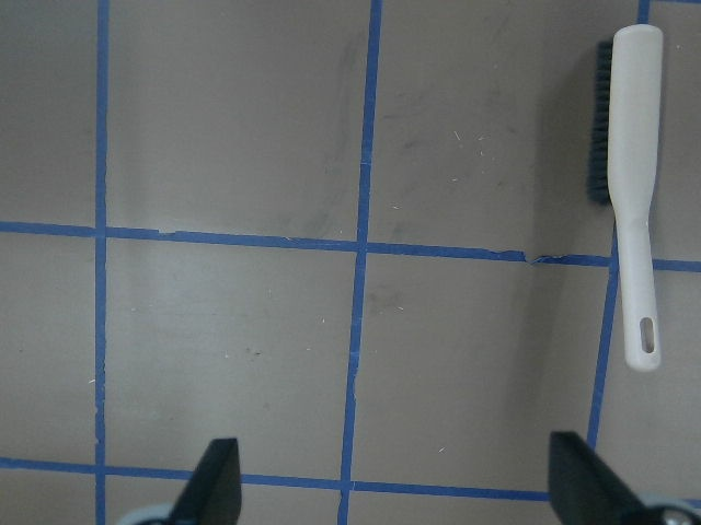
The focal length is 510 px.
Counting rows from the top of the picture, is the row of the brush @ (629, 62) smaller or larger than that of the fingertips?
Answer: Smaller.
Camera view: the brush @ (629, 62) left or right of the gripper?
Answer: Right.
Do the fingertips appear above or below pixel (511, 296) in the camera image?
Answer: Below.
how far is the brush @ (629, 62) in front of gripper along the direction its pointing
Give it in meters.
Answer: 0.263 meters.
